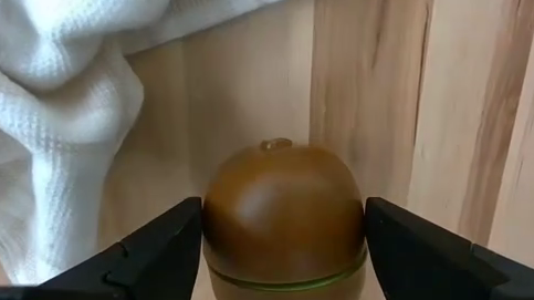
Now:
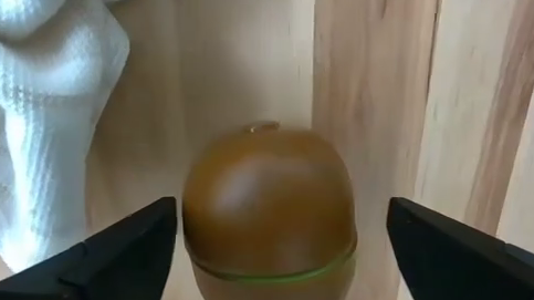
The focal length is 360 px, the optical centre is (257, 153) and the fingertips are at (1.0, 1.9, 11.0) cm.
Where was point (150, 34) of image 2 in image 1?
[162, 82]
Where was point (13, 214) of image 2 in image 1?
[29, 246]
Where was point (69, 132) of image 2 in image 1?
[90, 174]
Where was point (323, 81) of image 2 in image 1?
[319, 122]
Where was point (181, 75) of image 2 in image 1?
[189, 119]
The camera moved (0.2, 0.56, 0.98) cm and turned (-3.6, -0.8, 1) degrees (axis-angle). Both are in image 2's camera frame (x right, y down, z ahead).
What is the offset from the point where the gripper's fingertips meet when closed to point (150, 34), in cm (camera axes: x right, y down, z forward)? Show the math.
Match in image 1: (162, 82)
Lens distortion: small
Without the rotation = (162, 82) rotated by (3.6, 0.8, -1) degrees = (165, 60)
Shift in y = 60 − 34 = 26 px
Pixels from centre = 60 − 153 = -93 px
Depth = (focal length × move down − pixels from centre × move ahead) ÷ shift = (360 × 0.56 − (-93) × 0.98) ÷ 26 = (201.6 − (-91.14)) ÷ 26 = 292.74 ÷ 26 = 11.3 cm
Right of the camera = (x − centre x) × depth ÷ focal length = (150 − 257) × 11.3 ÷ 360 = -3.4 cm
Down from the camera = (y − centre y) × depth ÷ focal length = (34 − 153) × 11.3 ÷ 360 = -3.7 cm
Offset = (right, down, depth) − fingertips = (-3.4, -3.7, 11.3) − (1.0, 1.9, 11.0) = (-4.4, -5.6, 0.3) cm
Would the fingertips close on that exact spot? no
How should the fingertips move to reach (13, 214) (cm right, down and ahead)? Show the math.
Match in image 1: (29, 246)
Lens distortion: small
Without the rotation = (29, 246) rotated by (3.6, 0.8, -1) degrees = (41, 225)
Shift in x = 41 − 13 = 28 px
Pixels from centre = 41 − 257 = -216 px
Depth = (focal length × move right − pixels from centre × move ahead) ÷ shift = (360 × 0.2 − (-216) × 0.98) ÷ 28 = (72 − (-211.68)) ÷ 28 = 283.68 ÷ 28 = 10.1 cm
Right of the camera = (x − centre x) × depth ÷ focal length = (13 − 257) × 10.1 ÷ 360 = -6.8 cm
Down from the camera = (y − centre y) × depth ÷ focal length = (214 − 153) × 10.1 ÷ 360 = 1.7 cm
Offset = (right, down, depth) − fingertips = (-6.8, 1.7, 10.1) − (1.0, 1.9, 11.0) = (-7.8, -0.2, -0.9) cm
Would the fingertips close on that exact spot? no
